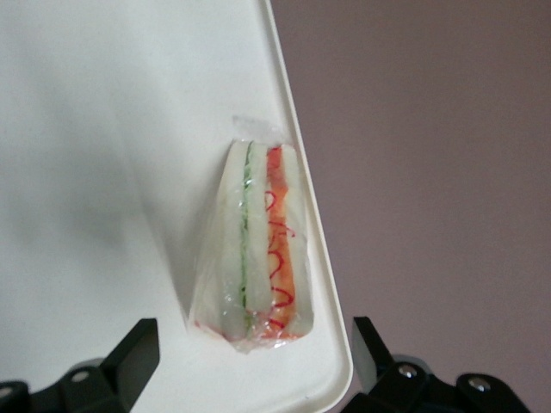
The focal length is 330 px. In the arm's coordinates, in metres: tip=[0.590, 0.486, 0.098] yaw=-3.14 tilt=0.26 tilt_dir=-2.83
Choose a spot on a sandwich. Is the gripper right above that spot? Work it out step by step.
Sandwich: at (259, 249)
Spot straight below the gripper: (248, 299)
Offset right in the picture ≈ 0.009 m
Offset up in the picture ≈ 0.026 m
Picture right, in the arm's axes = (cos(yaw), sin(yaw)) = (cos(-3.14), sin(-3.14)) = (-1.000, -0.002)
Picture up, in the arm's axes = (-sin(yaw), cos(yaw)) = (0.002, -1.000)
Move = offset right * picture right + offset up * picture up = 0.009 * (-1.000, -0.002) + 0.026 * (0.002, -1.000) = (-0.009, -0.026) m
New position = tip + move = (0.590, 0.486) + (-0.009, -0.026) = (0.581, 0.460) m
Distance to move = sqrt((-0.009)^2 + (-0.026)^2) = 0.028 m
Lined up (within 0.02 m)? 0.028 >= 0.02, so no
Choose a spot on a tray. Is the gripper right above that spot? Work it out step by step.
Tray: at (102, 171)
Spot straight below the gripper: (248, 299)
Offset right in the picture ≈ -0.085 m
Offset up in the picture ≈ 0.076 m
Picture right, in the arm's axes = (cos(yaw), sin(yaw)) = (cos(-3.14), sin(-3.14)) = (-1.000, -0.002)
Picture up, in the arm's axes = (-sin(yaw), cos(yaw)) = (0.002, -1.000)
Move = offset right * picture right + offset up * picture up = -0.085 * (-1.000, -0.002) + 0.076 * (0.002, -1.000) = (0.085, -0.076) m
New position = tip + move = (0.590, 0.486) + (0.085, -0.076) = (0.675, 0.410) m
Distance to move = sqrt(0.085^2 + (-0.076)^2) = 0.114 m
Lined up (within 0.02 m)? 0.114 >= 0.02, so no
